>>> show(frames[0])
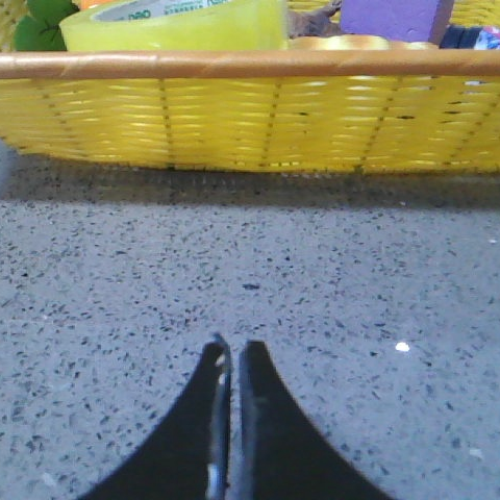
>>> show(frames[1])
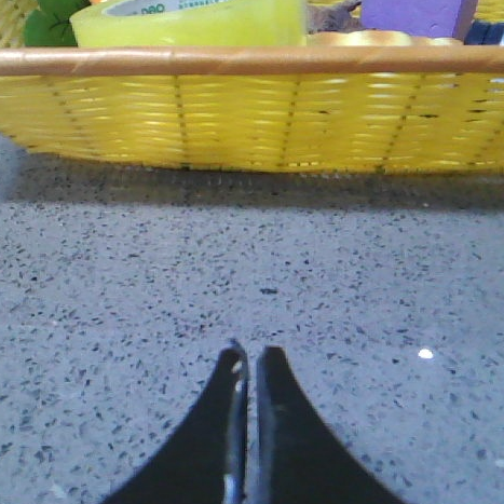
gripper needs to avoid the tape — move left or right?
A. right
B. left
A
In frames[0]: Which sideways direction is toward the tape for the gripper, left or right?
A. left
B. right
A
